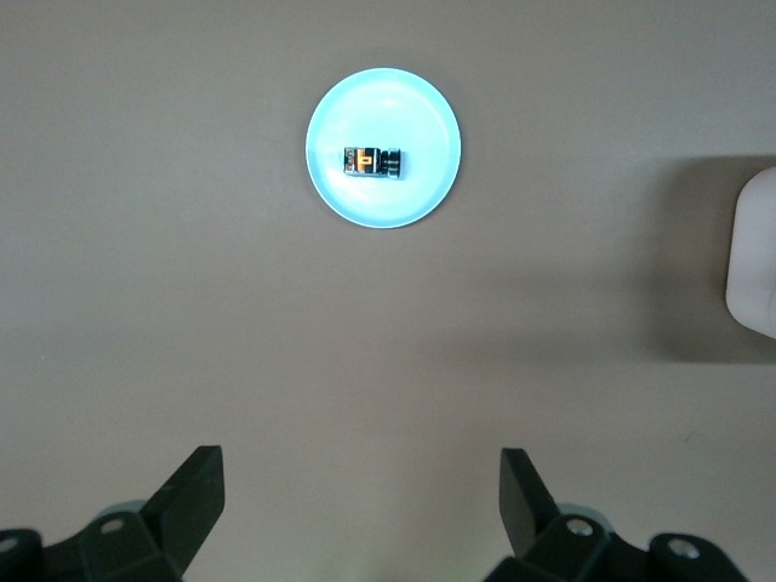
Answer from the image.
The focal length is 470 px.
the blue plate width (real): 0.18 m
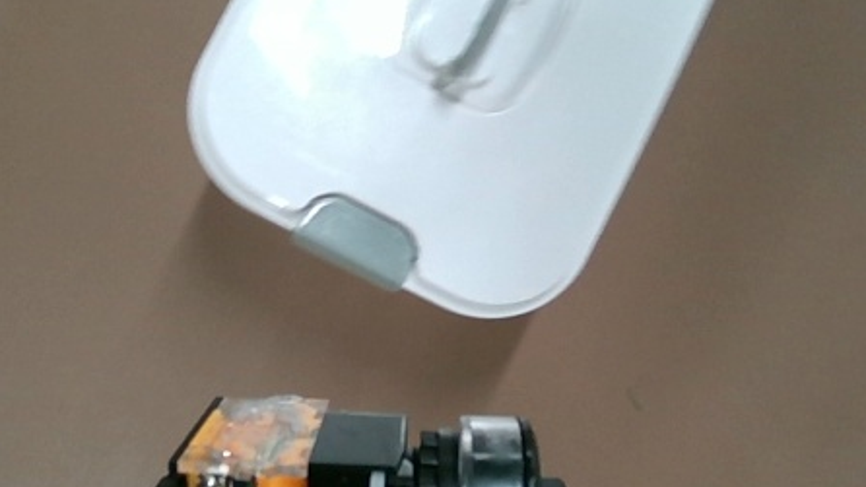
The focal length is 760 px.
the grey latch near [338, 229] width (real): 0.03 m
